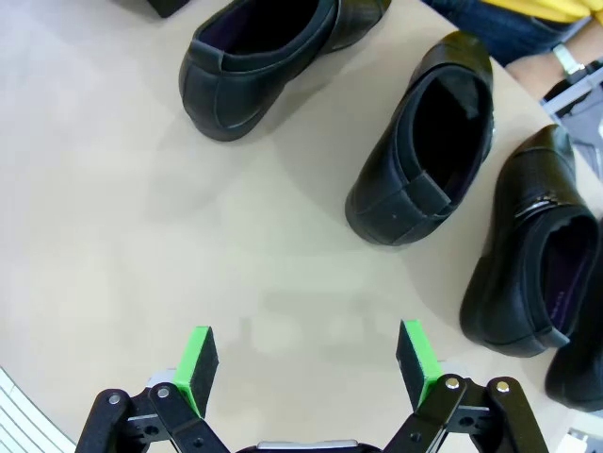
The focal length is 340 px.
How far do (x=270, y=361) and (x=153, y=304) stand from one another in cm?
10.0

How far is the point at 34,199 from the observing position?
0.773ft

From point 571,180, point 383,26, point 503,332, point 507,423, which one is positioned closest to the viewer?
point 507,423

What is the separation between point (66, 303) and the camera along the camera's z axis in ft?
0.751

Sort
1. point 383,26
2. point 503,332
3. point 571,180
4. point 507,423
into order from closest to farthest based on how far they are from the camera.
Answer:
1. point 507,423
2. point 503,332
3. point 571,180
4. point 383,26

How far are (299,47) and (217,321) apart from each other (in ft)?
0.666

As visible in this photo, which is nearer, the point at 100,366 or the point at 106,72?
the point at 100,366

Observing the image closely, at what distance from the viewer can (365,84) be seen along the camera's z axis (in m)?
0.296

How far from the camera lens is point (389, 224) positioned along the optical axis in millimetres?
220

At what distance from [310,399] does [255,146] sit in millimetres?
207

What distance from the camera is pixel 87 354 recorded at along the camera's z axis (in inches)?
8.89

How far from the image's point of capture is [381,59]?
0.304 metres

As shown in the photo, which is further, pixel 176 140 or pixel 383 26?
pixel 383 26

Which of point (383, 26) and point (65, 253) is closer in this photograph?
point (65, 253)

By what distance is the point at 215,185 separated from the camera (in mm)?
262

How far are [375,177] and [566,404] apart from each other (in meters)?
0.333

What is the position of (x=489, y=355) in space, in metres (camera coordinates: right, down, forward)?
(0.178, 0.115, 0.276)

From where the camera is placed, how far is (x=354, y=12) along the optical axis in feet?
0.770

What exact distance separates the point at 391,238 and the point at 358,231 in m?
0.036

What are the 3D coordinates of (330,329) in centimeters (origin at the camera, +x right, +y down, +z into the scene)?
(2.2, 7.5, 25.9)

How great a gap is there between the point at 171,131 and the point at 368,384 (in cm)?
26.4

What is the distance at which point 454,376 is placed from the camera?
9.5cm

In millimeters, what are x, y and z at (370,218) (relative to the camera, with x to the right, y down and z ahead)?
(47, -10, 229)
